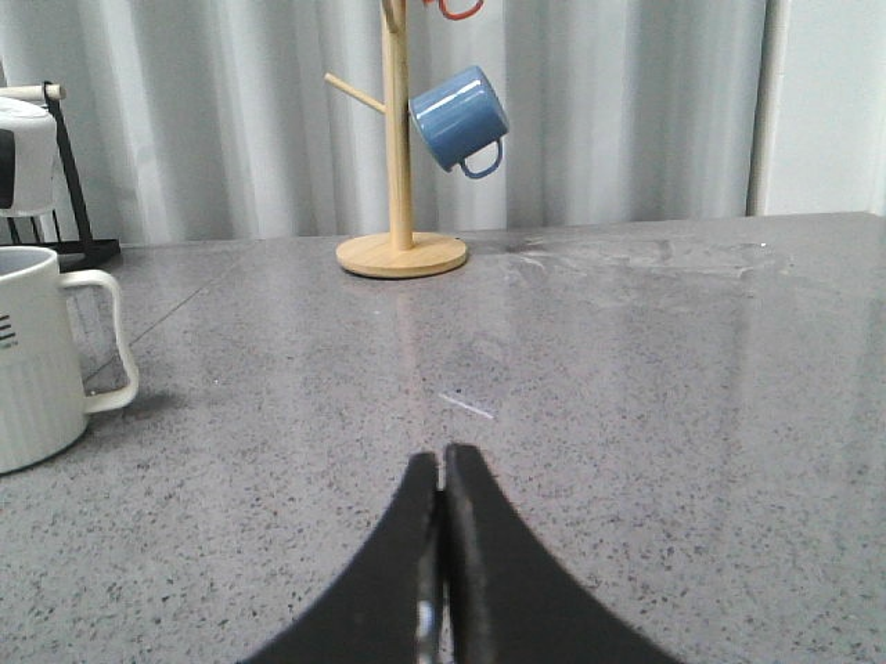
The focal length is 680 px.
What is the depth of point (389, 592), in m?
0.072
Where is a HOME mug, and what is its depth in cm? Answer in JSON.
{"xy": [44, 404], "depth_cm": 33.3}
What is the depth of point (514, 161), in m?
0.779
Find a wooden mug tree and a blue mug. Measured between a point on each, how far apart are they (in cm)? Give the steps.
Wooden mug tree: at (398, 255), depth ≈ 63.8 cm
Blue mug: at (460, 118), depth ≈ 58.4 cm
Offset across the image ≈ 12.6 cm
Depth offset = 63.8 − 58.4 = 5.4 cm
Total distance = √(offset across the image² + depth offset²) = √(12.6² + 5.4²) = 13.7 cm
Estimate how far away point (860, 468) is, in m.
0.300
